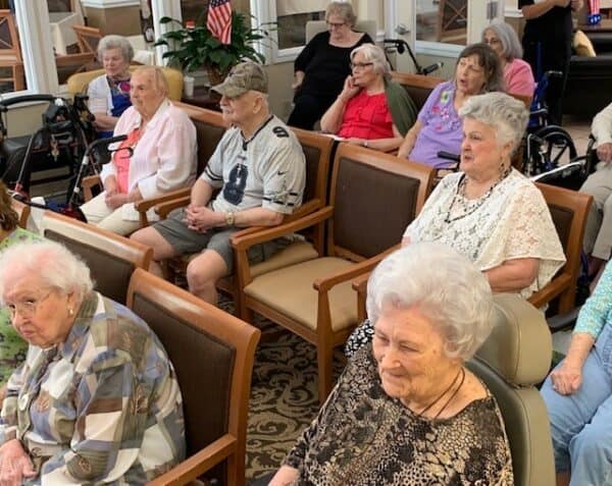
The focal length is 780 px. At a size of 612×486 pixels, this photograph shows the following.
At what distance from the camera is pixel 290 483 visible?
1678 millimetres

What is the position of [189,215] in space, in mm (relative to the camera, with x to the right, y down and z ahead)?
(-480, -113, 3197)

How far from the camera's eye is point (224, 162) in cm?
329

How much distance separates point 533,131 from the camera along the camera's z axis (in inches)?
172

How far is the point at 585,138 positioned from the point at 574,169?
123 inches

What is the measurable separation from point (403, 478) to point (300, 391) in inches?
62.5

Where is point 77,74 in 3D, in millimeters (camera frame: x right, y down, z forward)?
(-1493, -1098, 5074)

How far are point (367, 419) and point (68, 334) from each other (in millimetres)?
711

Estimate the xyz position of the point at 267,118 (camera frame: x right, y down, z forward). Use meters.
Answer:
(-0.16, -0.51, 3.21)

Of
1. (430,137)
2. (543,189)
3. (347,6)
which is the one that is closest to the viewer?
(543,189)

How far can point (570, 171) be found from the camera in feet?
11.0

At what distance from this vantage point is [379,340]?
150 centimetres

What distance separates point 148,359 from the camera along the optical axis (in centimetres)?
176

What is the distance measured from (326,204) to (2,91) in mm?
3040

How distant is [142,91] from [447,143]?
4.65 feet

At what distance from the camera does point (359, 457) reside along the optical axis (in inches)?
60.4

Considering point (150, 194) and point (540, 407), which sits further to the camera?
point (150, 194)

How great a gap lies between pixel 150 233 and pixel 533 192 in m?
1.61

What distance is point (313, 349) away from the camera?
331cm

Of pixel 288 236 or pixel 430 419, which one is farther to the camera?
pixel 288 236

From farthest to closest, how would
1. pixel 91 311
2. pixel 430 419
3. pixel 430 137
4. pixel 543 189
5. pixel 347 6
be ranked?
pixel 347 6
pixel 430 137
pixel 543 189
pixel 91 311
pixel 430 419

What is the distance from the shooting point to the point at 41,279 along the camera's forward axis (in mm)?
1747

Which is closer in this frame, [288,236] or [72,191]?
[288,236]
